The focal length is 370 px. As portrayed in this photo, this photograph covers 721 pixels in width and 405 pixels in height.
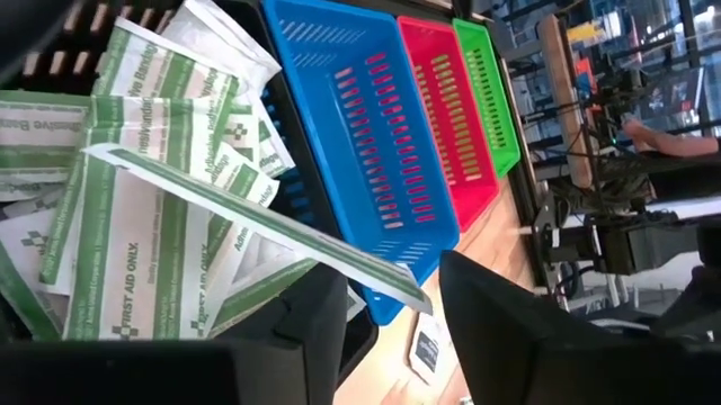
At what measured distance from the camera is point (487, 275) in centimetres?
8.6

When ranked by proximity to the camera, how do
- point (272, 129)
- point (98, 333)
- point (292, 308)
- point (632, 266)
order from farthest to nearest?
point (632, 266)
point (272, 129)
point (98, 333)
point (292, 308)

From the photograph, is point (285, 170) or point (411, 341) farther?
point (411, 341)

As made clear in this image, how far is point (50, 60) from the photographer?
11.3cm

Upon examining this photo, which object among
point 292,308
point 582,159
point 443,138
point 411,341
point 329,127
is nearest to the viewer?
point 292,308

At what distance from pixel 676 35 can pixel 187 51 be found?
394.3 cm

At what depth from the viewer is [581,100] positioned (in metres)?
1.62

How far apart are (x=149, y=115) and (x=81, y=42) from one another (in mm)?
33

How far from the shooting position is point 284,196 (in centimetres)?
16.2

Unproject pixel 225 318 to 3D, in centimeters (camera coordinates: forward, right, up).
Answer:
(12.0, -4.5, -3.7)

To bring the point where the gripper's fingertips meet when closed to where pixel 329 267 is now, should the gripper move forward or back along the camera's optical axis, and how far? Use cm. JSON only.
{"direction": "back", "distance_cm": 1.9}

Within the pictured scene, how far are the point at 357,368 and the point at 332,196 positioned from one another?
0.439 feet

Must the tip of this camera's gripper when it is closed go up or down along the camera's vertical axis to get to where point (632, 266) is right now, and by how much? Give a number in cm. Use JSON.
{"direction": "down", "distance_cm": 6.6}

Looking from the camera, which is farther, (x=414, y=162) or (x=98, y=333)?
(x=414, y=162)

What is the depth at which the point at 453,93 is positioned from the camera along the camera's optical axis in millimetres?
332

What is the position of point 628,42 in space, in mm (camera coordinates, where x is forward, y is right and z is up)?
(3014, 2217, 1370)

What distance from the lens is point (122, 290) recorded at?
10.1 centimetres

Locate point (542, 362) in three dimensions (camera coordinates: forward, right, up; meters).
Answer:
(0.056, 0.028, -0.025)

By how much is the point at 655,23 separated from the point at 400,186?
3.84 meters

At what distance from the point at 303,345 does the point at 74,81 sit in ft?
0.42

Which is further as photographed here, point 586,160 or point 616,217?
point 586,160

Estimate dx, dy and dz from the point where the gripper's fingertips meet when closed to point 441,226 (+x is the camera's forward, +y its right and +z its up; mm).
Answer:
(141, 43, 5)

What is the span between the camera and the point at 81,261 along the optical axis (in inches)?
3.79

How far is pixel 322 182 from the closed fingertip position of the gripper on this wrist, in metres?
0.06

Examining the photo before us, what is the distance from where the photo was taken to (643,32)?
2.97 metres

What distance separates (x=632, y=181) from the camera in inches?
70.05

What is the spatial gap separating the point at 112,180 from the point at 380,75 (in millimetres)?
180
